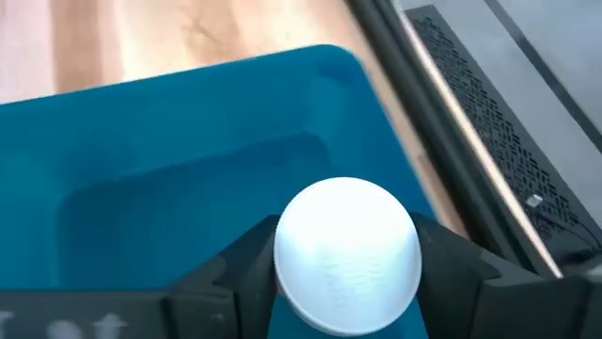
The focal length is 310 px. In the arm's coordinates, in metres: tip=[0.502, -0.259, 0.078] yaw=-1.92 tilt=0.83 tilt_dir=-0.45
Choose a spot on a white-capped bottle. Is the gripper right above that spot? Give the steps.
White-capped bottle: pixel (347, 254)
Spot straight below the gripper: (331, 222)
Error right in the picture: about 0.001 m
Error up in the picture: about -0.015 m
Picture right, in the arm's axes = (cos(yaw), sin(yaw)) = (cos(-1.92), sin(-1.92)) = (-0.342, -0.940)
Picture up, in the arm's axes = (-sin(yaw), cos(yaw)) = (0.940, -0.342)
Move = error right * picture right + error up * picture up = 0.001 * (-0.342, -0.940) + (-0.015) * (0.940, -0.342) = (-0.014, 0.004) m
Goal = tip + move = (0.502, -0.259) + (-0.014, 0.004) = (0.488, -0.255) m
Length of the move = sqrt((-0.014)^2 + 0.004^2) = 0.015 m
Lined up (within 0.02 m)? 0.015 < 0.02, so yes
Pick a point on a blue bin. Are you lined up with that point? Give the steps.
Blue bin: pixel (188, 179)
Spot straight below the gripper: (331, 222)
Error right in the picture: about -0.072 m
Error up in the picture: about 0.047 m
Picture right, in the arm's axes = (cos(yaw), sin(yaw)) = (cos(-1.92), sin(-1.92)) = (-0.342, -0.940)
Picture up, in the arm's axes = (-sin(yaw), cos(yaw)) = (0.940, -0.342)
Move = error right * picture right + error up * picture up = -0.072 * (-0.342, -0.940) + 0.047 * (0.940, -0.342) = (0.069, 0.052) m
Goal = tip + move = (0.502, -0.259) + (0.069, 0.052) = (0.571, -0.207) m
Length of the move = sqrt(0.069^2 + 0.052^2) = 0.086 m
Lined up (within 0.02 m)? 0.086 >= 0.02, so no
